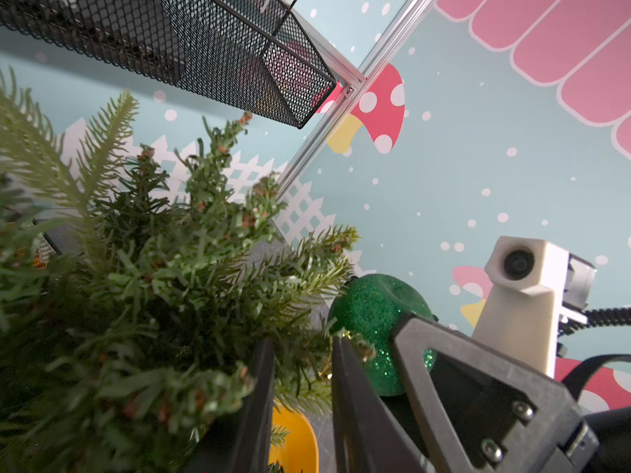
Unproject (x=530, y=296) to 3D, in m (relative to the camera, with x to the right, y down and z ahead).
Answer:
(0.139, 0.036, 0.183)

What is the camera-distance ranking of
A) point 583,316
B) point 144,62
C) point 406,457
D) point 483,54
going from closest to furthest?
1. point 406,457
2. point 583,316
3. point 144,62
4. point 483,54

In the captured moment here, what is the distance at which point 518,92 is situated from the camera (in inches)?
20.68

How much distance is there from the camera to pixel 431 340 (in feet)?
0.405

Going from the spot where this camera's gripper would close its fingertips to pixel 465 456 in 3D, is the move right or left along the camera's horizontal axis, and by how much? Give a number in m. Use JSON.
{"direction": "right", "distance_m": 0.072}

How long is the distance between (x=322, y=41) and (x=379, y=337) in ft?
1.801

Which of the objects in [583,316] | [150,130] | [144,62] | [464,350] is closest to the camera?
[464,350]

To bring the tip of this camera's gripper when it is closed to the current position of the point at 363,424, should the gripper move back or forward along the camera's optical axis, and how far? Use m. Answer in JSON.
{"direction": "back", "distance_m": 0.033}

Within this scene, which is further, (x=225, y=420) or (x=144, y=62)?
(x=144, y=62)

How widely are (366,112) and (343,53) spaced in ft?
0.481

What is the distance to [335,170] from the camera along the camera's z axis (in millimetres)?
746

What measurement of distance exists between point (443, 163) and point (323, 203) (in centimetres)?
32.0

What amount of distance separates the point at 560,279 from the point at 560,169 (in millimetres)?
464

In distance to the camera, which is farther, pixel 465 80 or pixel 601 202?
pixel 465 80

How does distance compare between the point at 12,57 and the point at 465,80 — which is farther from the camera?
the point at 465,80

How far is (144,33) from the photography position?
0.186m

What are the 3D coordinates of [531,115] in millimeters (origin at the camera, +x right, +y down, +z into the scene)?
(402, -214, 520)

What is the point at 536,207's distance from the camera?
0.531 m

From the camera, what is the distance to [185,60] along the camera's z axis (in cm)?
22.0

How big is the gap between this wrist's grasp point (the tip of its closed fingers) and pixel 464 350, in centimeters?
7.9

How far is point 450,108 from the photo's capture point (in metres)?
0.586

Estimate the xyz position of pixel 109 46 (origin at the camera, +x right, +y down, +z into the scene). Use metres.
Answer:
(-0.146, -0.127, 0.175)

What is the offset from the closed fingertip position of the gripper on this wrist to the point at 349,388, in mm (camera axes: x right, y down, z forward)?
(15, -9, -22)

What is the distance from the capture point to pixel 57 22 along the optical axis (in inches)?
5.89

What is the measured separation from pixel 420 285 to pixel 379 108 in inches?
16.55

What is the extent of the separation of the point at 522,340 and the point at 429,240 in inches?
18.99

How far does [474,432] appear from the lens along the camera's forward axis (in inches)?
5.17
